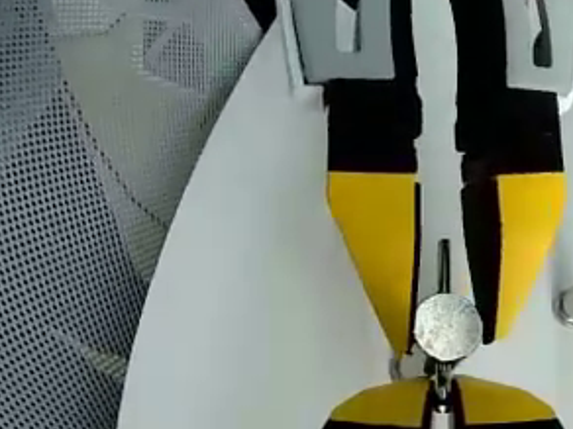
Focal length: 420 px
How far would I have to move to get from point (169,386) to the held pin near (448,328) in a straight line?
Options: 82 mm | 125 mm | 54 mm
125 mm
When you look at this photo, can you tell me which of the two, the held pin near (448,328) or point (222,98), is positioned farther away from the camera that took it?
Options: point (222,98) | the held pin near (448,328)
point (222,98)
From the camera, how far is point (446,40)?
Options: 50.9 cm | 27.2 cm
27.2 cm
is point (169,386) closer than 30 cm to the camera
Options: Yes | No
Yes
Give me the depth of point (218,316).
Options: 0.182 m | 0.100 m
0.182 m
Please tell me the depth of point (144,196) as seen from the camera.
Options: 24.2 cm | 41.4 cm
24.2 cm
